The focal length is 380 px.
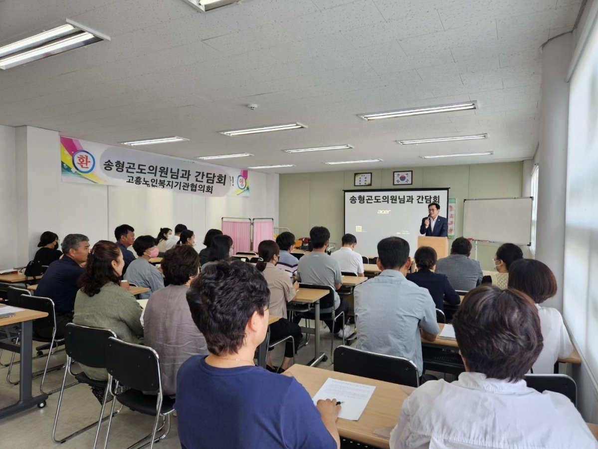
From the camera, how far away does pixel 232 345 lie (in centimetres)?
107

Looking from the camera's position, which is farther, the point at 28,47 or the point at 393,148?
the point at 393,148

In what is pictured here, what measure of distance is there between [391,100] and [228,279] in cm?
364

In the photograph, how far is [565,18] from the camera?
245cm

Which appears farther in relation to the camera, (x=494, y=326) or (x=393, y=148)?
(x=393, y=148)

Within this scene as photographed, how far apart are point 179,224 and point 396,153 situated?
193 inches

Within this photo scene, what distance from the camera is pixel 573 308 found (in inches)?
100.0

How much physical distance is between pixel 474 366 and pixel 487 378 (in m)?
0.04

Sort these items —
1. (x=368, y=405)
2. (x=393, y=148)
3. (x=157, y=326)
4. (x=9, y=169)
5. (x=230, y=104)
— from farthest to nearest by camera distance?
(x=393, y=148), (x=9, y=169), (x=230, y=104), (x=157, y=326), (x=368, y=405)

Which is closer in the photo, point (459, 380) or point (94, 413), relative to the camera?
point (459, 380)

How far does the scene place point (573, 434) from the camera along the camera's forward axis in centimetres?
92

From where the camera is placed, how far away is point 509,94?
3959 millimetres

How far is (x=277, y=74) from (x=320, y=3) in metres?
1.18

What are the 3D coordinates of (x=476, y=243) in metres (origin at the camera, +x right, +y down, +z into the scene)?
(4.09, 0.44, 8.70)

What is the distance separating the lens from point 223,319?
1.07m

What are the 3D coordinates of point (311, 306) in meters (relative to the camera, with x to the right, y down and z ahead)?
(0.14, 0.89, 4.11)

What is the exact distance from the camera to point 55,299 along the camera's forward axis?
327 centimetres

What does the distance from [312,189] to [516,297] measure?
10300 mm

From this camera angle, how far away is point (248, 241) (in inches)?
390

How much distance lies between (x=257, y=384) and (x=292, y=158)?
25.2 ft

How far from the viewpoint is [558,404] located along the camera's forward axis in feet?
3.31

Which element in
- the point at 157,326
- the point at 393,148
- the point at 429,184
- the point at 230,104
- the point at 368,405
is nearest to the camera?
the point at 368,405

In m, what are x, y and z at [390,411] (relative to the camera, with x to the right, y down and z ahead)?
(0.36, 0.73, 1.49)
